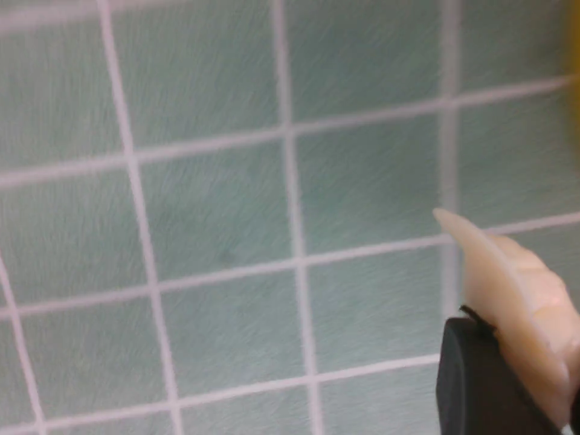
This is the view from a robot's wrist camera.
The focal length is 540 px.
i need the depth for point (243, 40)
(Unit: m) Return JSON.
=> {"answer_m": 0.153}
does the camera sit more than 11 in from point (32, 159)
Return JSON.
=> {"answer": false}
